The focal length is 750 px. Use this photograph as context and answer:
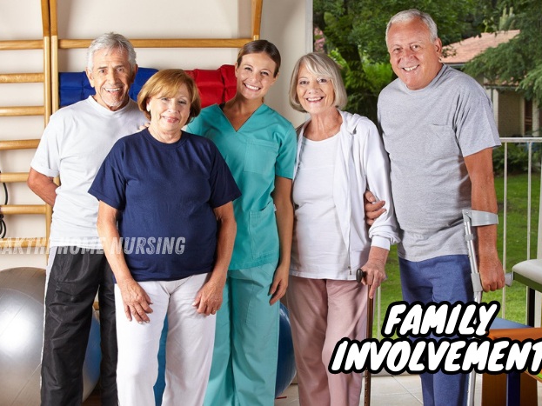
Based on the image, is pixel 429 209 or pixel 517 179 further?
pixel 517 179

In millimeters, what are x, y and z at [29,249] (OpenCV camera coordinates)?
(-1103, 214, 3414)

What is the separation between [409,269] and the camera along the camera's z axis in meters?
2.45

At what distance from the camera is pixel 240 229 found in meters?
2.43

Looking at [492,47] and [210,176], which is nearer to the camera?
[210,176]

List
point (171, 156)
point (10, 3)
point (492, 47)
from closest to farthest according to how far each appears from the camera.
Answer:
point (171, 156) < point (10, 3) < point (492, 47)

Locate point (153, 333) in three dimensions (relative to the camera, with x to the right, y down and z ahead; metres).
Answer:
(-0.34, 0.38, 2.19)

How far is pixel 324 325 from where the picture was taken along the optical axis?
8.34 feet

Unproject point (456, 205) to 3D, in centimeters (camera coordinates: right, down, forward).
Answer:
(57, 1, 232)

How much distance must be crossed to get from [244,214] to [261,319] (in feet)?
1.17

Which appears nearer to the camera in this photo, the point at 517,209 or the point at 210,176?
the point at 210,176

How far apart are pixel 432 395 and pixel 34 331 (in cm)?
148

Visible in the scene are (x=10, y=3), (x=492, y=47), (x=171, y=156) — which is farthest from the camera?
(x=492, y=47)

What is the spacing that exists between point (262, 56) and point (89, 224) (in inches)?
30.4

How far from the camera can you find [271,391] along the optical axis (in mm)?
2561

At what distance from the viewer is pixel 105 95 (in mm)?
2380

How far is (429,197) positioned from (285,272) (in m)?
0.53

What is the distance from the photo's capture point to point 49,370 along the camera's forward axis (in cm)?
248

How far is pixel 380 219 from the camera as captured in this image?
2.44 metres

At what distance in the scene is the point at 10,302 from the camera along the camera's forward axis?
2.89 meters

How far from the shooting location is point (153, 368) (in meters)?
2.21

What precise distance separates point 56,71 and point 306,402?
5.83 feet

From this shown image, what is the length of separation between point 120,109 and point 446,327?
1238 millimetres
